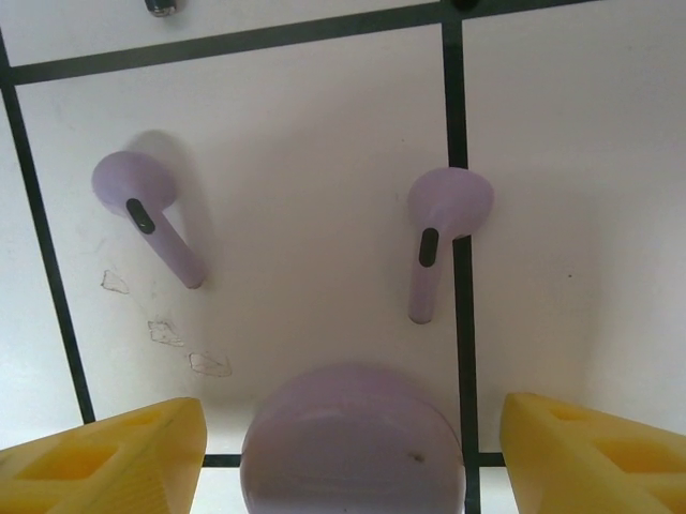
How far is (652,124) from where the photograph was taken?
0.082 meters

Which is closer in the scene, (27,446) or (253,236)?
(27,446)

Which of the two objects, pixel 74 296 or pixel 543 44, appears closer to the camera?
pixel 543 44

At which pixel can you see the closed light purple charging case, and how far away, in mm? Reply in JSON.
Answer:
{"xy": [352, 444], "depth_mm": 88}

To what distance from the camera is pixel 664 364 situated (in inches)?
3.59

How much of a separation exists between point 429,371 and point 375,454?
0.023 meters

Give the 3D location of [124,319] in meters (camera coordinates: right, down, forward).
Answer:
(-0.054, 0.015, 0.105)

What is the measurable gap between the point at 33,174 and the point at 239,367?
68mm

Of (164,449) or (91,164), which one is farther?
(91,164)

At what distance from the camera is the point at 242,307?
0.330ft

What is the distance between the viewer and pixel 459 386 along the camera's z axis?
98mm

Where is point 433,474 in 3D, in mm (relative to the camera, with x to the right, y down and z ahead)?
(19, 45, 88)

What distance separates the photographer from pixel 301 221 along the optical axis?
9.4 centimetres

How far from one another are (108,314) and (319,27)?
0.084 metres

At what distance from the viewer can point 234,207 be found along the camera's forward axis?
96 millimetres

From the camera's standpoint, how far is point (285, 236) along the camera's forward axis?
0.095 metres

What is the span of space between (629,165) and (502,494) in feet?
0.266

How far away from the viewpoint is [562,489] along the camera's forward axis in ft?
0.224
